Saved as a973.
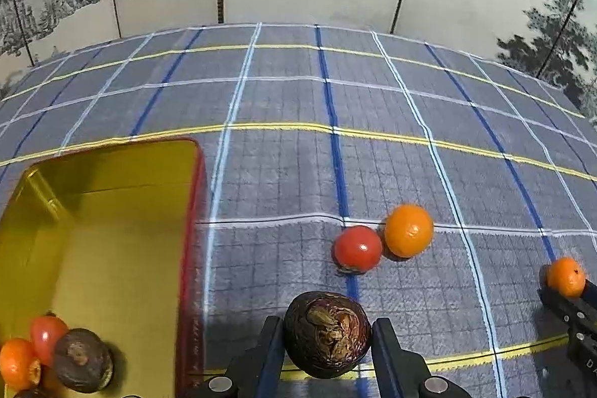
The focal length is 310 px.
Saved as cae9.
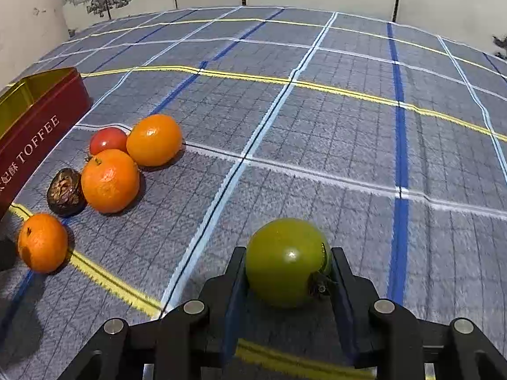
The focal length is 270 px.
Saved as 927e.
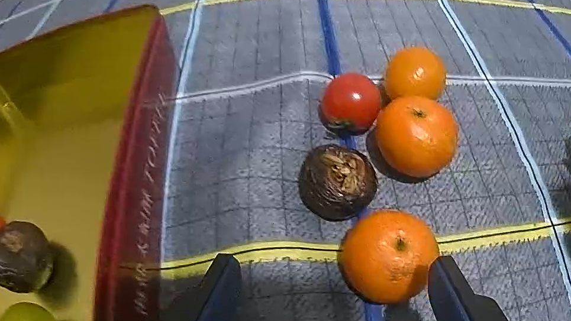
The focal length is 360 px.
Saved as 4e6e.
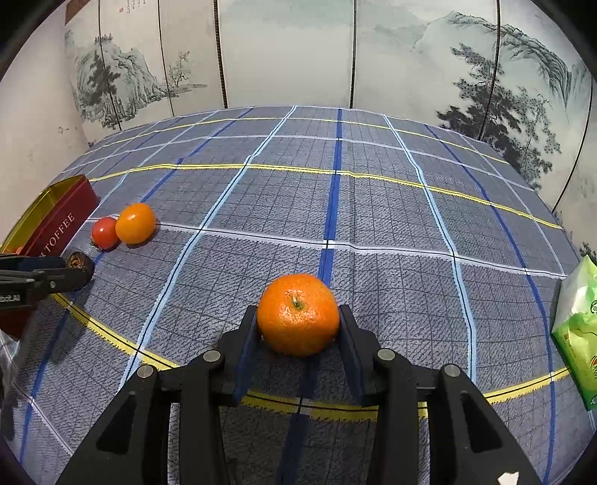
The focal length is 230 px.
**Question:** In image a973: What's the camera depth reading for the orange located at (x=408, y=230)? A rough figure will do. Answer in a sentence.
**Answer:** The depth is 200 millimeters.

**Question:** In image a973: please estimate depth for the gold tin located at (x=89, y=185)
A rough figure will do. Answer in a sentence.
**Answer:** It's roughly 205 millimeters from the lens.

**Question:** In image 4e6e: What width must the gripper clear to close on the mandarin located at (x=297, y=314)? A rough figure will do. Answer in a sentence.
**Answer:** I'd put it at 37 millimeters.

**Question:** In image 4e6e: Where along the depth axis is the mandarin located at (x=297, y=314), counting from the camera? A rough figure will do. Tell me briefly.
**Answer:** 95 millimeters, roughly.

